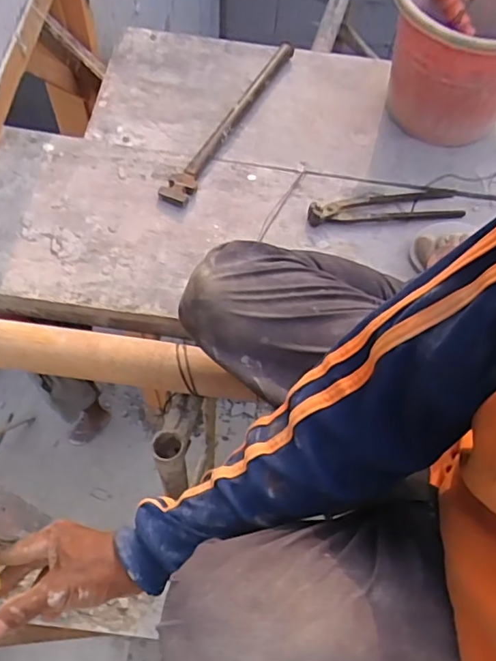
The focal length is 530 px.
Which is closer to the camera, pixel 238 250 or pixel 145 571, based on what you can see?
pixel 145 571

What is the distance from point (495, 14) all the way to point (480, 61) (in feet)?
0.70

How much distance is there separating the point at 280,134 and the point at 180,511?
0.74 meters

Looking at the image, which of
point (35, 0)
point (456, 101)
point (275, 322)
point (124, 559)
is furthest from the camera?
point (456, 101)

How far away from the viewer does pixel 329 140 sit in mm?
957

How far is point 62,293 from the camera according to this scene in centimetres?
74.8

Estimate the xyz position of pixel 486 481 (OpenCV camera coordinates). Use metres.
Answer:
(0.145, 0.092, 0.314)

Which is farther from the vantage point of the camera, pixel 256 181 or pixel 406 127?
pixel 406 127

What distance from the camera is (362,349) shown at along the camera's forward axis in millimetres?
369

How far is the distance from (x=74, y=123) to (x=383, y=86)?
618mm

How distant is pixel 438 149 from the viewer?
967mm

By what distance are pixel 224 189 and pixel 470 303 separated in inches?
24.61

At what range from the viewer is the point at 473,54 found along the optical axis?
78.6cm

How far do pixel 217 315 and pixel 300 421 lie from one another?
19.5cm

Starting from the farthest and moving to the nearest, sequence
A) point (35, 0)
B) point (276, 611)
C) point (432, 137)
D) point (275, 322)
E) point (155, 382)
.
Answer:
point (432, 137) → point (35, 0) → point (155, 382) → point (275, 322) → point (276, 611)

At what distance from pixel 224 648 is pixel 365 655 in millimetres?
95

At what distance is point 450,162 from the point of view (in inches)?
36.66

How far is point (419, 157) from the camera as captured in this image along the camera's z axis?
0.95 meters

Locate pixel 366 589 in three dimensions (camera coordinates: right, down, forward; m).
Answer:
(0.080, 0.176, 0.338)

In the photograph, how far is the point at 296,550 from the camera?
1.146 feet

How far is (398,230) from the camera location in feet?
2.79

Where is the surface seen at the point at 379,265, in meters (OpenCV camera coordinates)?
(0.199, -0.093, 0.831)

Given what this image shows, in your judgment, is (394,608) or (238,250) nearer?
(394,608)
